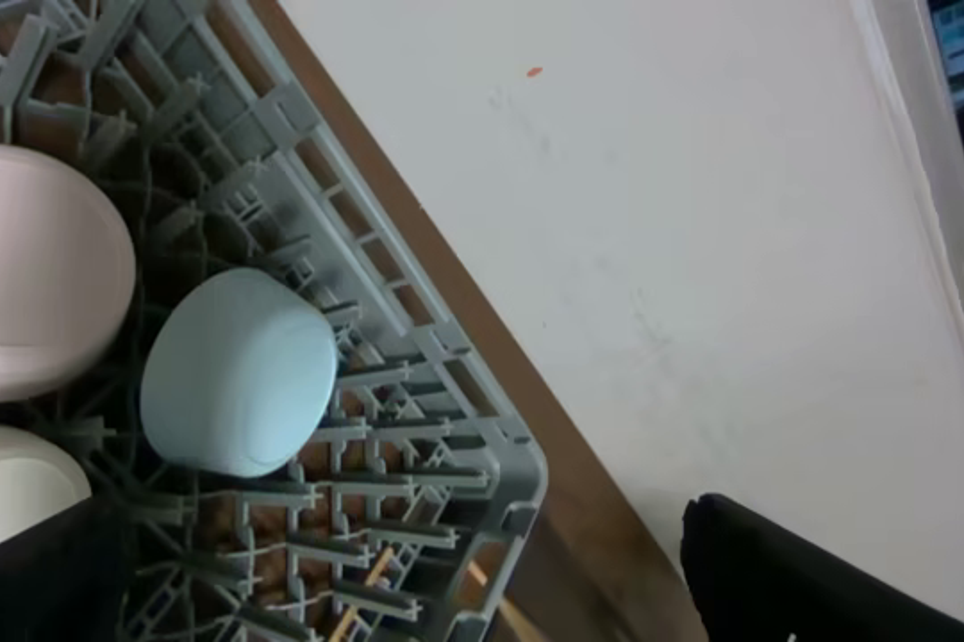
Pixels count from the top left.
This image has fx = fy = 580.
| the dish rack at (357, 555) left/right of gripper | Left |
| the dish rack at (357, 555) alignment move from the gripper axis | Left: 1 in / down: 8 in |
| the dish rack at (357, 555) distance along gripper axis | 7 in |
